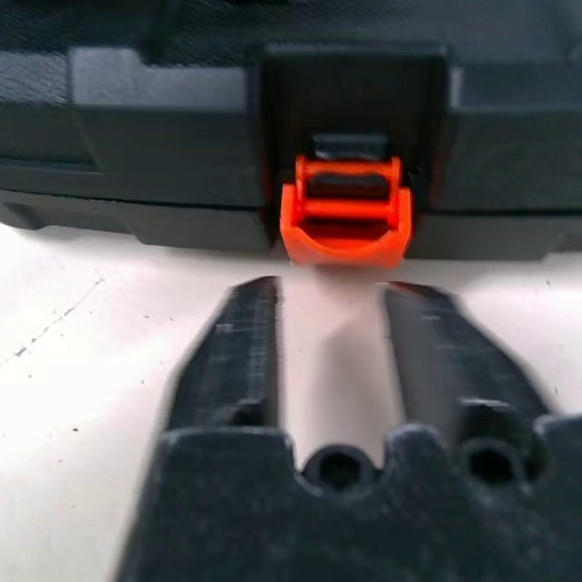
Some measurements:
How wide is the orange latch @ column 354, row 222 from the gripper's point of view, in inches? It's about 1.1 inches across.
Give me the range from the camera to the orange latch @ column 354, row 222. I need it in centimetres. Approximately 11.3 centimetres.
